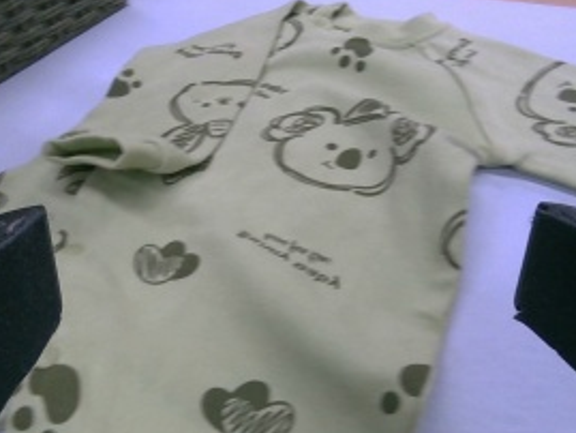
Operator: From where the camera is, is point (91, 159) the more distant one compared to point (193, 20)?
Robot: Nope.
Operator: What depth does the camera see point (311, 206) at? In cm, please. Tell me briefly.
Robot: About 22.5 cm.
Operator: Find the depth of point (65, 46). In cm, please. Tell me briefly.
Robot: Estimated at 38.8 cm.
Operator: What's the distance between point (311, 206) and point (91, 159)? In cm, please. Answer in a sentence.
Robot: It comes to 11.3 cm.
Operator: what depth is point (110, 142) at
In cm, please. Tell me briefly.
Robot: Depth: 22.8 cm.
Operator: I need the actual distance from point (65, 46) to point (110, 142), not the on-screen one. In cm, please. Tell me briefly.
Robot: Straight line: 21.9 cm.
